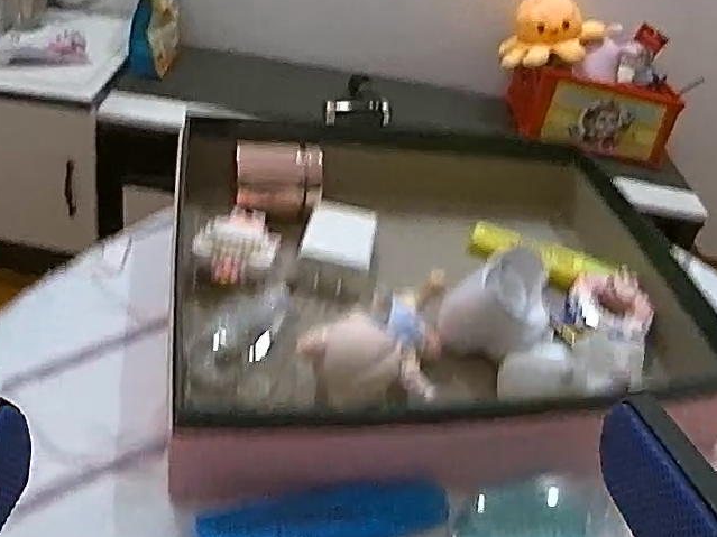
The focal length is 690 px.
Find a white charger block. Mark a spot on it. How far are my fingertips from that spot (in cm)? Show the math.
Where the fingertips would meet: pixel (307, 381), depth: about 13.1 cm
White charger block: pixel (340, 235), depth: about 38.3 cm
Ahead = object depth - fingertip depth = 38.3 - 13.1 = 25.2 cm
Right of the fingertips: about 1.8 cm
Down from the fingertips: about -1.6 cm
Distance = sqrt(ahead^2 + right^2 + down^2) = sqrt(25.2^2 + 1.8^2 + (-1.6)^2) = 25.3 cm
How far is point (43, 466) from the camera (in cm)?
25.4
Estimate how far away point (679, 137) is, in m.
1.50
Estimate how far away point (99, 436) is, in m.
0.27
